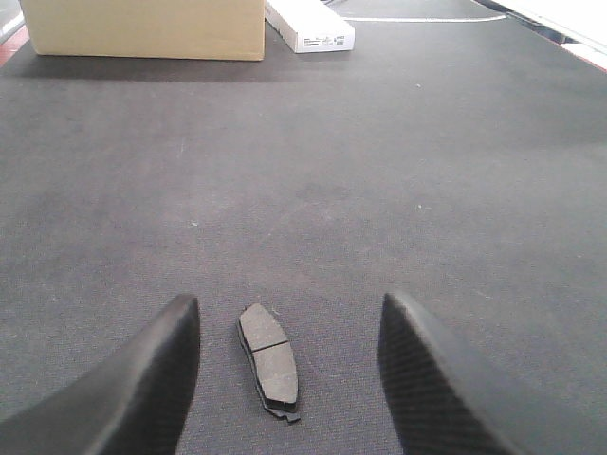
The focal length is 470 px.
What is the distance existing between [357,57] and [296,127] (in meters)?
0.39

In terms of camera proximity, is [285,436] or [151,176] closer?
[285,436]

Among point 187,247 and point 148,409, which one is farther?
point 187,247

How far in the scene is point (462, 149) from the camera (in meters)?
0.72

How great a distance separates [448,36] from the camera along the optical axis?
1.22m

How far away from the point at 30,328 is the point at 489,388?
0.43 metres

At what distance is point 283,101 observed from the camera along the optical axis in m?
0.83

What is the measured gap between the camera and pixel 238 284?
0.46m

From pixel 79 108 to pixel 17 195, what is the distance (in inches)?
9.88

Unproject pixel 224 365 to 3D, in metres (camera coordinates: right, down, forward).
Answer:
(-0.057, 0.131, 0.389)

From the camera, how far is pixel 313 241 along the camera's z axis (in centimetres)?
52.5

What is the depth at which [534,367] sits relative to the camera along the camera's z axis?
40.5 cm

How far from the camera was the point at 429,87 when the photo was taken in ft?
3.02

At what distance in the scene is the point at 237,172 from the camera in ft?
2.08

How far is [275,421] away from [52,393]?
172mm

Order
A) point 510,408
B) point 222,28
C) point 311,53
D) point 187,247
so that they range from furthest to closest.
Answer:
point 311,53 → point 222,28 → point 187,247 → point 510,408

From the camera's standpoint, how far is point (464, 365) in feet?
0.28

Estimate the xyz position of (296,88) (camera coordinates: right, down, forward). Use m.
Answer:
(0.007, -0.224, 0.886)

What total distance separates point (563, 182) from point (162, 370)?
27.48 inches

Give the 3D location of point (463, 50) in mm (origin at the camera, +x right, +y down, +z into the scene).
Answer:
(406, -373, 1124)

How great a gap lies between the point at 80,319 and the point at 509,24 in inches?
53.66

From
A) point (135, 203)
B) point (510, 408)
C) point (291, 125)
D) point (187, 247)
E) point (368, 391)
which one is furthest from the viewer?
point (291, 125)

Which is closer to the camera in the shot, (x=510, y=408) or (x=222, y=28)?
(x=510, y=408)
